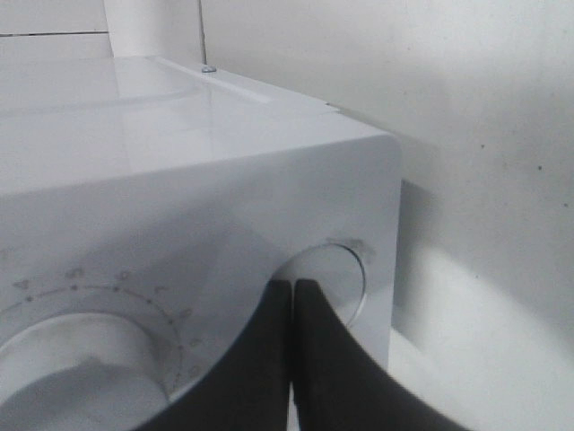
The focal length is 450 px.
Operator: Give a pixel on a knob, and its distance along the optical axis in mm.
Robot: column 334, row 274, 125 millimeters
